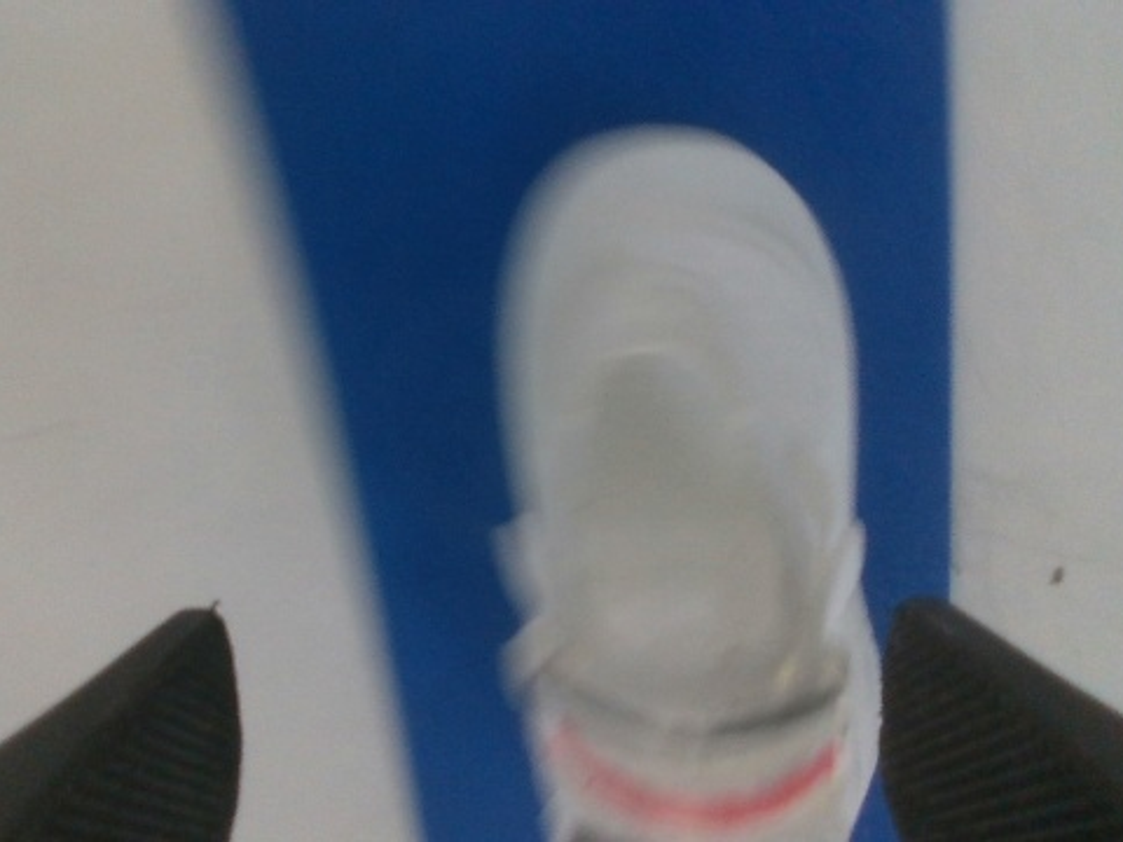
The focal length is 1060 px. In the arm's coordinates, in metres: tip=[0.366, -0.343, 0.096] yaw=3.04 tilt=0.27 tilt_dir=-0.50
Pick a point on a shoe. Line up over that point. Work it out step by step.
Shoe: pixel (681, 583)
Where the gripper would land: (652, 465)
Offset right in the image ≈ 0.005 m
Offset up in the image ≈ -0.024 m
Image right, in the arm's axes = (cos(yaw), sin(yaw)) = (cos(3.04), sin(3.04)) = (-0.995, 0.101)
Image up, in the arm's axes = (-sin(yaw), cos(yaw)) = (-0.101, -0.995)
Move = offset right × image right + offset up × image up = 0.005 × (-0.995, 0.101) + (-0.024) × (-0.101, -0.995) = (-0.003, 0.024) m
New position = tip + move = (0.366, -0.343) + (-0.003, 0.024) = (0.363, -0.319) m
Length of the move = √((-0.003)² + 0.024²) = 0.024 m
Lined up before moving (within 0.02 m)? 0.024 ≥ 0.02, so no
